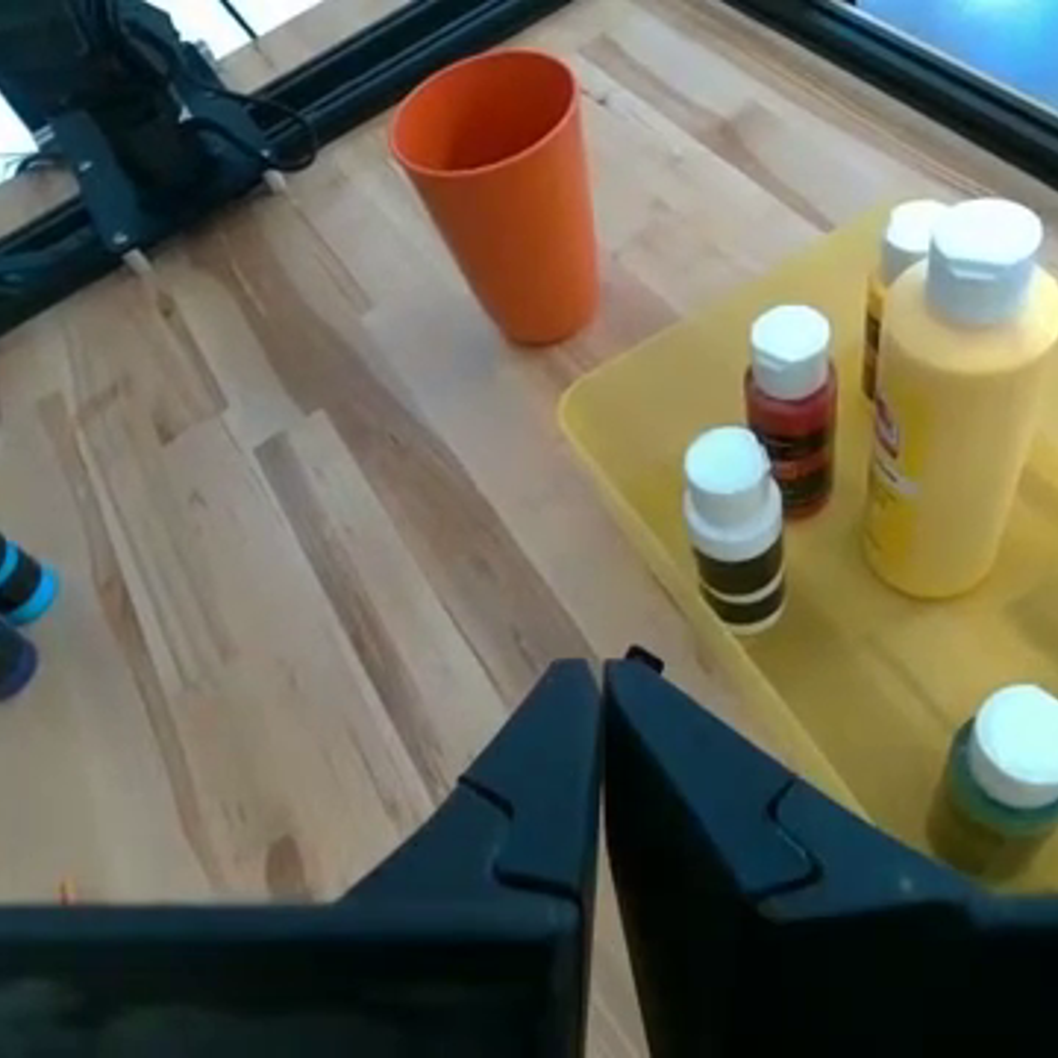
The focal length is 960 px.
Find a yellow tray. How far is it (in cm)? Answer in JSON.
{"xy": [874, 665], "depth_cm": 36.4}
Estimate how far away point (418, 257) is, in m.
0.56
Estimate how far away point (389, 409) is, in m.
0.50
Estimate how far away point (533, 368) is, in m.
0.49
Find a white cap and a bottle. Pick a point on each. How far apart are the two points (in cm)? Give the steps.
White cap: at (985, 236), depth ≈ 25.0 cm
Bottle: at (974, 307), depth ≈ 25.7 cm
Offset across the image ≈ 1.7 cm
Depth offset = 25.7 − 25.0 = 0.7 cm
Straight-line distance = √(offset across the image² + depth offset²) = √(1.7² + 0.7²) = 1.8 cm
